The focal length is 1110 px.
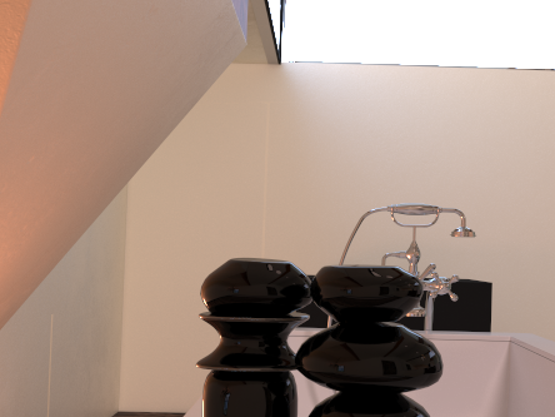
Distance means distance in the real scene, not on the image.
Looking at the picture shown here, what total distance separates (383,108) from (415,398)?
3.20m

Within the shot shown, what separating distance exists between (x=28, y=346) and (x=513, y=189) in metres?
2.95

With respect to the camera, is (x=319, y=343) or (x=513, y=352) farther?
(x=513, y=352)

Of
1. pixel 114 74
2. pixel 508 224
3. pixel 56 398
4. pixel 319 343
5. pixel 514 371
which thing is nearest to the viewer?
pixel 319 343

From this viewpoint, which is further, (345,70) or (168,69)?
(345,70)

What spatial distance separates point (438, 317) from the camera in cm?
488

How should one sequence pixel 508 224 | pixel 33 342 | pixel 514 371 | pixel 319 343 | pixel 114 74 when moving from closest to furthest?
pixel 319 343 → pixel 114 74 → pixel 514 371 → pixel 33 342 → pixel 508 224

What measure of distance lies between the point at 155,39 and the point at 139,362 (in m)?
3.62

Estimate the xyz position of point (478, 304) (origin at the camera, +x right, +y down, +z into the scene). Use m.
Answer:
(0.89, 0.43, 4.87)

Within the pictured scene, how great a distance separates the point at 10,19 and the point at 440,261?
434 centimetres

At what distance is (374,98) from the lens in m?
6.06

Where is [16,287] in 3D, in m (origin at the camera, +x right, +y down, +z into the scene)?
(-0.78, 0.24, 3.37)

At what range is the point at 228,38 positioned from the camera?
3.34 m

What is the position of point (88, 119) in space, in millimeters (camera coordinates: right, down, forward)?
(-448, -210, 2678)

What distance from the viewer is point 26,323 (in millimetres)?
4103

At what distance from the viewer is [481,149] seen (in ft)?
19.7

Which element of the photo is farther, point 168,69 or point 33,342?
point 33,342

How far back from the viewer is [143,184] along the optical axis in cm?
608

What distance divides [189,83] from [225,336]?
2.19m

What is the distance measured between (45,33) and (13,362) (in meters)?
2.16

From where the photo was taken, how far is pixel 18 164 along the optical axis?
8.08ft

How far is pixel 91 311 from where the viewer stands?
5244 millimetres

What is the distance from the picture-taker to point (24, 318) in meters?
4.06
